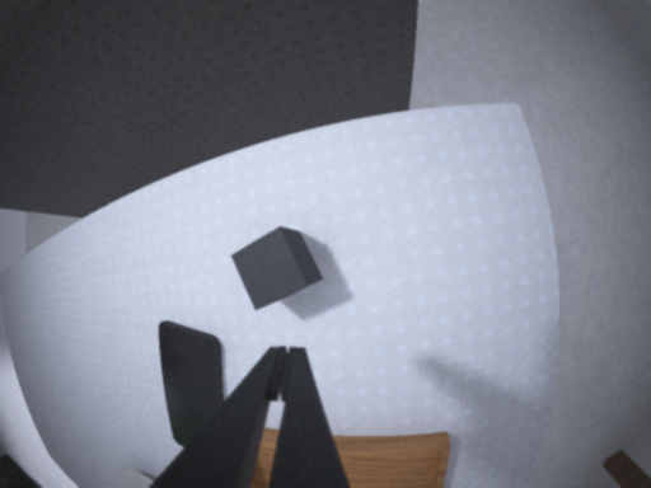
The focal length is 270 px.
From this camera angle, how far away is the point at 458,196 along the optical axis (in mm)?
166

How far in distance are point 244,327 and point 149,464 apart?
323 mm

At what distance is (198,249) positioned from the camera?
211 mm

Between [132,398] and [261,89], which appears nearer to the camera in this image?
[132,398]

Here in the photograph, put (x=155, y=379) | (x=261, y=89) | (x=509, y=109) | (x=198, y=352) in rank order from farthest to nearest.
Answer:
(x=261, y=89), (x=155, y=379), (x=198, y=352), (x=509, y=109)

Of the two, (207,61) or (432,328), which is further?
(207,61)

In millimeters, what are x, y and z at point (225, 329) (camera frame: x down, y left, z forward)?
(71, 82, 203)

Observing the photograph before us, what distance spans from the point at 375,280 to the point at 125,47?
1.715ft

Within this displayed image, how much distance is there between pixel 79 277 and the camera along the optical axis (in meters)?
0.26

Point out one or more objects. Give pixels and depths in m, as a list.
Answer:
- phone (190, 378): 0.202 m
- block (276, 267): 0.153 m

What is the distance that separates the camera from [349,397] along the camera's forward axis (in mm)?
178

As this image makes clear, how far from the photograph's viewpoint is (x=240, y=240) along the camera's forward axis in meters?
0.20

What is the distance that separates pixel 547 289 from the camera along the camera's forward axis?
0.484 feet

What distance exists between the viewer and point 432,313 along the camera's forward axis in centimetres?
16.8

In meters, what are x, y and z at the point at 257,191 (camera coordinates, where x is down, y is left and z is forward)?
(-0.041, 0.053, 0.200)

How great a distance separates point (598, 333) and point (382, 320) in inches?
59.69

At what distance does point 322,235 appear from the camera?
0.19 metres

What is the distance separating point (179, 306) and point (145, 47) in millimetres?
435
